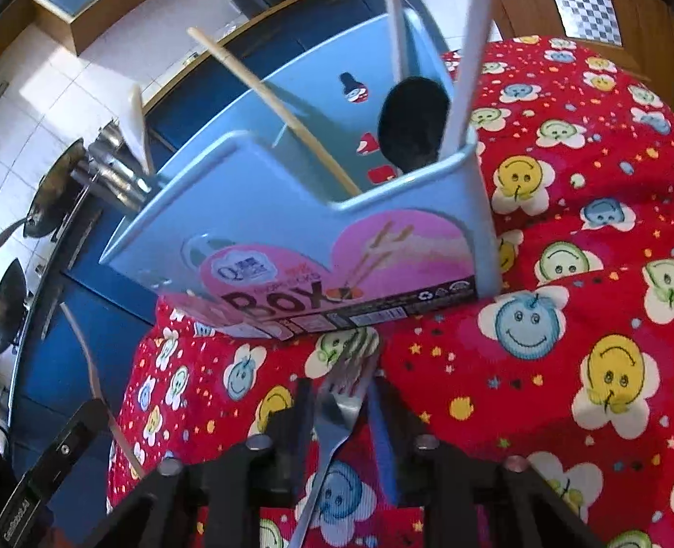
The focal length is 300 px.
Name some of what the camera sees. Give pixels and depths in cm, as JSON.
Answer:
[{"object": "box", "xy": [317, 230], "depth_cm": 9.3}]

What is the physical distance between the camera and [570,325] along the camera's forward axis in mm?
85

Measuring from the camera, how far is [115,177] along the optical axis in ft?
0.493

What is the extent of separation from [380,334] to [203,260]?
0.280ft

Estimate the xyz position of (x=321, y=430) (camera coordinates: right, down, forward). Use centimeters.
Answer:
(-0.7, 6.8, 11.8)

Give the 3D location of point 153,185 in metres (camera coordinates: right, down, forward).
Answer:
(-0.114, -0.060, 0.157)

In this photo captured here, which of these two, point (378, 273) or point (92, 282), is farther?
point (92, 282)

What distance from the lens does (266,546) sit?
0.324 ft

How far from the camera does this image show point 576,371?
3.01 inches

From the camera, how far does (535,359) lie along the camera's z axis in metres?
0.089

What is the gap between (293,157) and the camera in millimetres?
108

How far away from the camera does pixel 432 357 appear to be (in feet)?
0.376

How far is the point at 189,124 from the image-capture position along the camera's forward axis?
57.9 cm

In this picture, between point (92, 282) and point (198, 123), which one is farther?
point (198, 123)

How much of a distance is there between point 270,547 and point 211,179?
16.2 cm

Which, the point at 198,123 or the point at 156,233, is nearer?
the point at 156,233

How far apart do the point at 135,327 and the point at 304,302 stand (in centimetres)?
69.9

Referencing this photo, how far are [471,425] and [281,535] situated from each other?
10.4 cm
